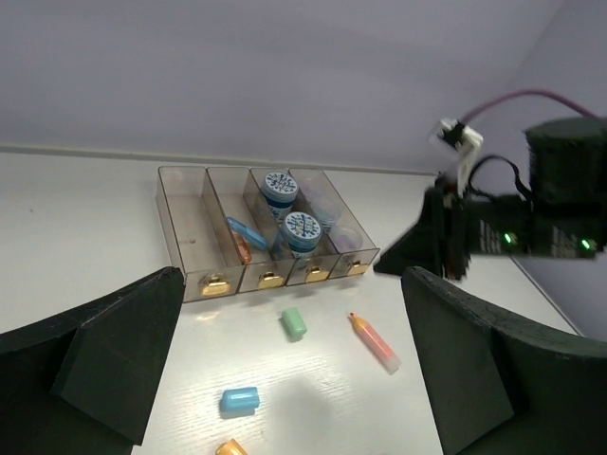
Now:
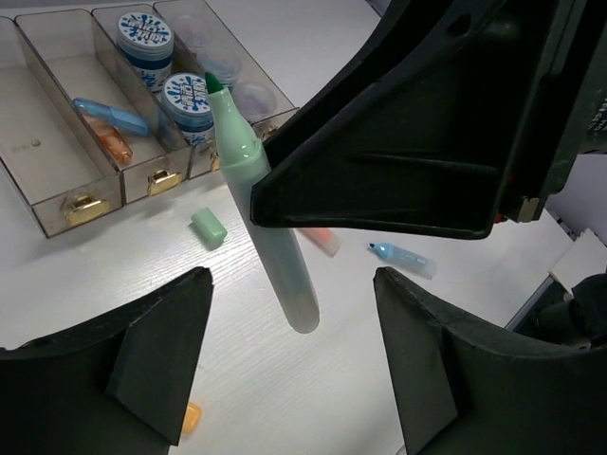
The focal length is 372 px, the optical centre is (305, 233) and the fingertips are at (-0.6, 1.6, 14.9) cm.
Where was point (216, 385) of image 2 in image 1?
[272, 450]
